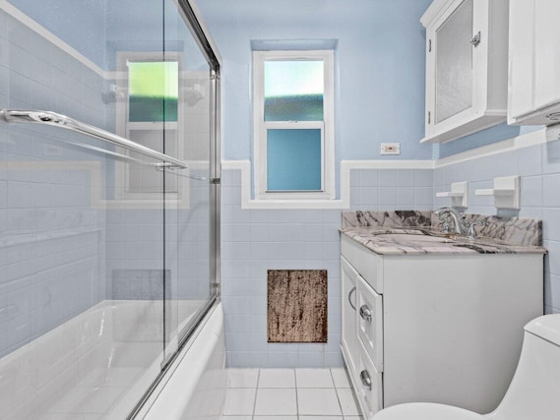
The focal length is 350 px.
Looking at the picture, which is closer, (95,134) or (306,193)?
(95,134)

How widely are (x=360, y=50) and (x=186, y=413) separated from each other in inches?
84.5

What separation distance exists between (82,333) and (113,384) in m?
0.17

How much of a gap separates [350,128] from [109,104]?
154 centimetres

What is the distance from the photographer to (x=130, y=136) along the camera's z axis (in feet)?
3.78

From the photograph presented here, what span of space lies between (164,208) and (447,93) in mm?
1545

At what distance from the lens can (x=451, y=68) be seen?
6.04 ft

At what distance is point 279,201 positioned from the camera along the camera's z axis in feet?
7.27

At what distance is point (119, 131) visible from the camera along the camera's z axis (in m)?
1.10

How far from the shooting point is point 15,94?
0.72 meters

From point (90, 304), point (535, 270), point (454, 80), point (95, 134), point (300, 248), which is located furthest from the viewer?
point (300, 248)

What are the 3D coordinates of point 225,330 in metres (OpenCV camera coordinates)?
(-0.34, 0.76, 2.22)

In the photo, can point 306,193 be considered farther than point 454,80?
Yes

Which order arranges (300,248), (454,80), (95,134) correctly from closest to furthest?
(95,134) < (454,80) < (300,248)

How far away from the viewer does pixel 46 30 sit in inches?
33.2

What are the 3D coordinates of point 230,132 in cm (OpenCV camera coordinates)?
(-31, -49, 223)

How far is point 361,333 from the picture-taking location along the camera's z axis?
5.06 ft

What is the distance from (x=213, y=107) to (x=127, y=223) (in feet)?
3.83

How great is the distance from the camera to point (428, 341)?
1.27 metres

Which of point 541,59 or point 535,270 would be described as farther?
point 535,270

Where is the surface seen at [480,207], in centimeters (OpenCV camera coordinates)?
(97, -1, 173)

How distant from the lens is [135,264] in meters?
1.24

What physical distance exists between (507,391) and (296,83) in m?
2.00
